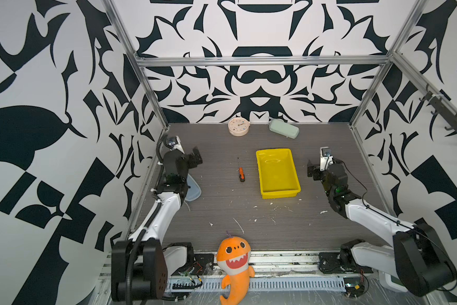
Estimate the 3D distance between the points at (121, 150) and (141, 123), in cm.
20.3
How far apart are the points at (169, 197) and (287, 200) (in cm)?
54.3
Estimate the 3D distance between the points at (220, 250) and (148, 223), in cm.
35.0
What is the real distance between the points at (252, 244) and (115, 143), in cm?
70.6
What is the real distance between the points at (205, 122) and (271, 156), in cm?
49.6
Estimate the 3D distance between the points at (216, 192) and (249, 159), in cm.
25.9
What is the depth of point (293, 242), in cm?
80.7
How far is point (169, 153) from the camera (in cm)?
66.1
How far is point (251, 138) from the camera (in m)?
1.19
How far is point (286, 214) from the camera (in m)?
0.88
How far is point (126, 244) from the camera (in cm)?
43.3
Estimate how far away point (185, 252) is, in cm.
65.4
